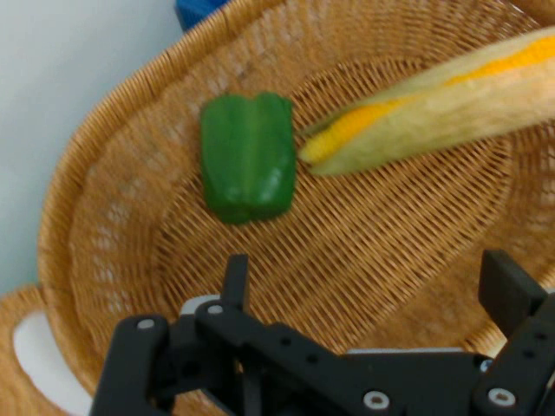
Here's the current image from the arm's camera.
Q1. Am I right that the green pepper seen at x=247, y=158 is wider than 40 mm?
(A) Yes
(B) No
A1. (A) Yes

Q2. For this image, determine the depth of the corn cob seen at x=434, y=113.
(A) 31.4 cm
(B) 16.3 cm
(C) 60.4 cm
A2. (A) 31.4 cm

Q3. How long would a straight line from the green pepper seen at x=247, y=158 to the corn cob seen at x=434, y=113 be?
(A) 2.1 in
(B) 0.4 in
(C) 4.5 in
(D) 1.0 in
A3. (C) 4.5 in

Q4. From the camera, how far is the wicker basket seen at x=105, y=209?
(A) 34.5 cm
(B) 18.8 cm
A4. (A) 34.5 cm

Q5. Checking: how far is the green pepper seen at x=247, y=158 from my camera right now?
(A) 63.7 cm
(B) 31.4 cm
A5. (B) 31.4 cm

